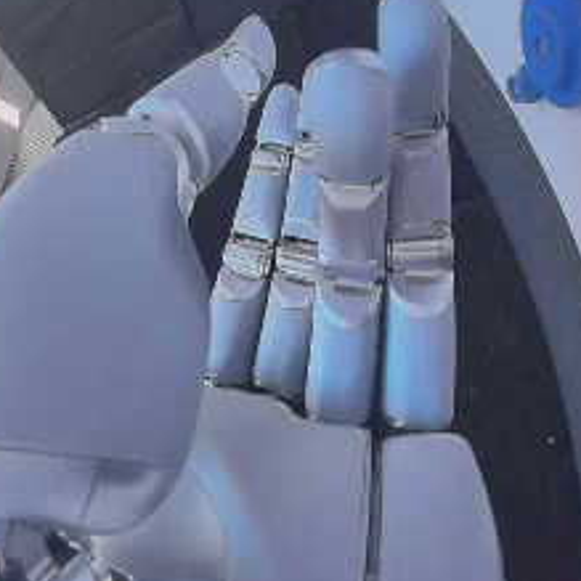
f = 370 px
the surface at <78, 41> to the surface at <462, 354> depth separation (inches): 7
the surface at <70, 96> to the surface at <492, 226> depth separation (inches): 9
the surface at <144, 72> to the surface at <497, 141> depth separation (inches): 33
